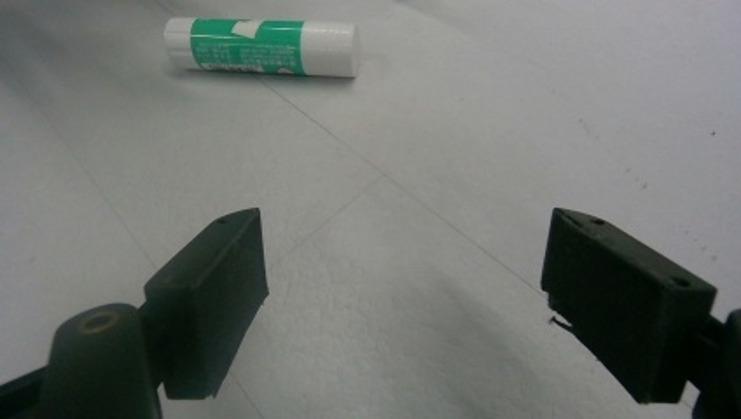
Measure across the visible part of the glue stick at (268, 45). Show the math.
Physical size ≈ 9.8 cm
Endpoints: (164, 41), (358, 50)
Size in the image = √((358 − 164)² + (50 − 41)²) = 194 px
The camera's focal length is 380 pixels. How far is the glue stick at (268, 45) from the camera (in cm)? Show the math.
Distance = focal length × physical size ÷ size in the image = 380 × 9.8 ÷ 194 = 19.2 cm
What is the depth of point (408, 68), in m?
0.203
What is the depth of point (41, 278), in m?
0.144
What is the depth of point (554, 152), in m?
0.169
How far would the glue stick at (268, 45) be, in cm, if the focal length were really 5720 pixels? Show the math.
Distance = focal length × physical size ÷ size in the image = 5720 × 9.8 ÷ 194 = 288.9 cm
